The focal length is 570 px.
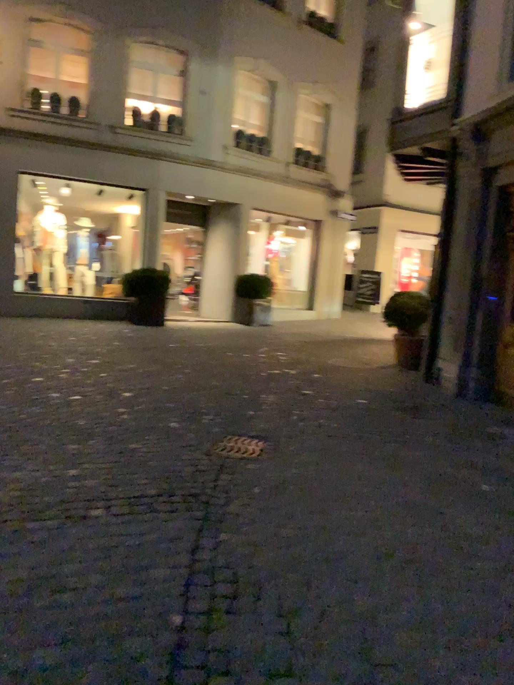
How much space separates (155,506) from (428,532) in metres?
1.48

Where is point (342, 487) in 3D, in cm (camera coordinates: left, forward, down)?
(-55, 362, 97)

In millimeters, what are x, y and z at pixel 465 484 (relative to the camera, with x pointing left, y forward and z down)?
(-1389, 3762, 989)

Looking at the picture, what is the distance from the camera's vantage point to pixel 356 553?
2.75m

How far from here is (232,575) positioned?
8.19 ft

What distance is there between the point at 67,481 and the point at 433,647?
7.15 feet

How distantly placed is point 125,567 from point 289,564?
2.41 ft

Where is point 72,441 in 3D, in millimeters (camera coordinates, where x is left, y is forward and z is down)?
(1297, 4012, 753)

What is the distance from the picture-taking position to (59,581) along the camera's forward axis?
2311mm

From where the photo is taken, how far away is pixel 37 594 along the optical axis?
2207 millimetres

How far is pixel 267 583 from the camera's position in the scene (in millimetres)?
2443

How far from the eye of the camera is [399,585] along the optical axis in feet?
8.13

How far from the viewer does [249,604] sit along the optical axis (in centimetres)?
228

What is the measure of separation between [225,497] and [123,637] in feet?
4.48

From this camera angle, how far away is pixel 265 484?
3.61 meters

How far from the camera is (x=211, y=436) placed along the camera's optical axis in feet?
15.0
